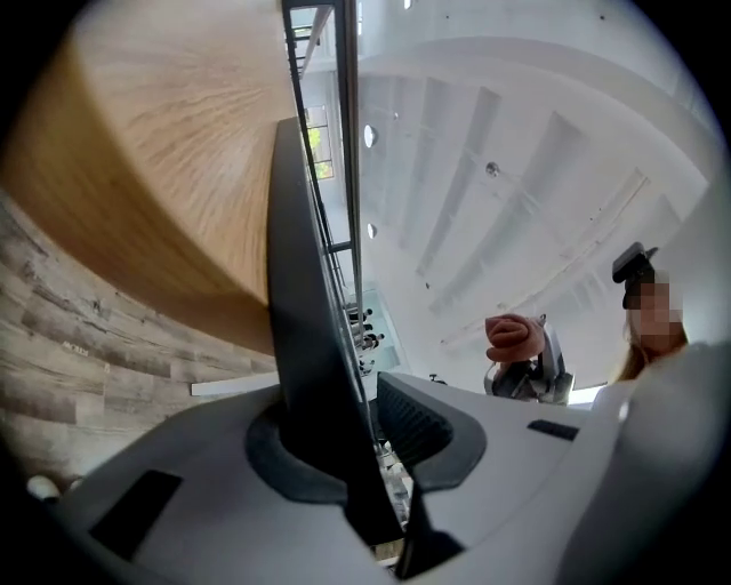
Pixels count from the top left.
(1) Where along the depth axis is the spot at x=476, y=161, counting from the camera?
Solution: approximately 2.52 m
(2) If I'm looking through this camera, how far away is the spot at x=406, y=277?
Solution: approximately 6.82 m
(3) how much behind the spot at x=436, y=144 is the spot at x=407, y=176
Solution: approximately 1.56 m
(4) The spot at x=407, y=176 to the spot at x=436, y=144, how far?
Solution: approximately 1.61 m
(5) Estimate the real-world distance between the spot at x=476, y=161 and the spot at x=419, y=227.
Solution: approximately 2.90 m
